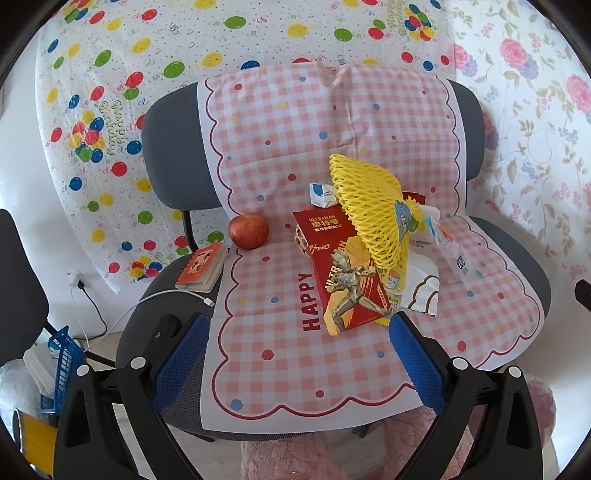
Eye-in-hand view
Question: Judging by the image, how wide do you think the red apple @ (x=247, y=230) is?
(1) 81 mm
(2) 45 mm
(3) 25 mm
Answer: 1

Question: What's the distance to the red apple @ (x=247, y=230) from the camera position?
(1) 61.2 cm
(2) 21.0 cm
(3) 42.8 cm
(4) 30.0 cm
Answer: 3

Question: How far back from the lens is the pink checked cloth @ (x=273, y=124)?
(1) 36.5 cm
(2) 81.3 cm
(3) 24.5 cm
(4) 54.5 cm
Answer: 1

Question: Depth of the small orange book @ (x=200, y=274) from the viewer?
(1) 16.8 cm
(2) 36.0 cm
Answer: 2

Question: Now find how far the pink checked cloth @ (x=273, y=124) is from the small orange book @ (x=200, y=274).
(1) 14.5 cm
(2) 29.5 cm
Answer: 2

